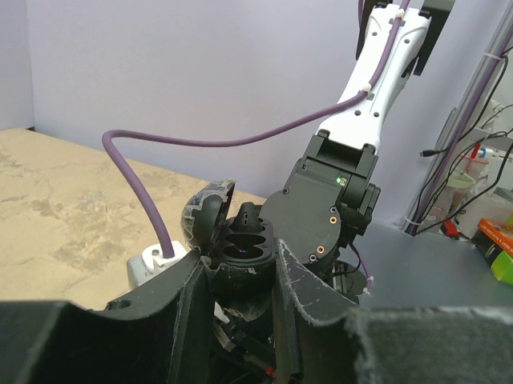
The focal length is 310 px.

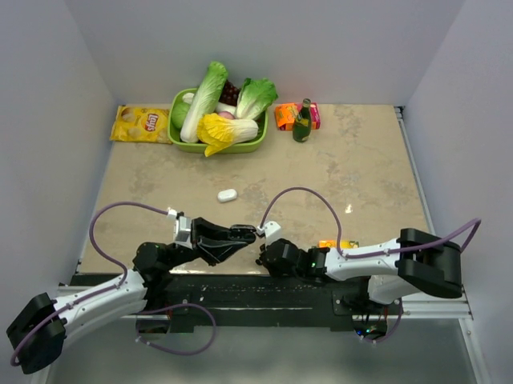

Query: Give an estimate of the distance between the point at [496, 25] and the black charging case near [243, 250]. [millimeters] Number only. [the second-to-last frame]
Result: 758
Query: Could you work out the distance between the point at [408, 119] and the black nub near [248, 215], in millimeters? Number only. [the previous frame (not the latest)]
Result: 678
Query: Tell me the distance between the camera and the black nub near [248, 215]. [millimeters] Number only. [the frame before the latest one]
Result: 137
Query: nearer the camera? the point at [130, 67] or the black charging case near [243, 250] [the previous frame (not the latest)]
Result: black charging case near [243, 250]
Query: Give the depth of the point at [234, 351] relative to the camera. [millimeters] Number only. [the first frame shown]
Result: 246
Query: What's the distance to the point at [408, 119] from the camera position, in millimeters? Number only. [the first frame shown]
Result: 698
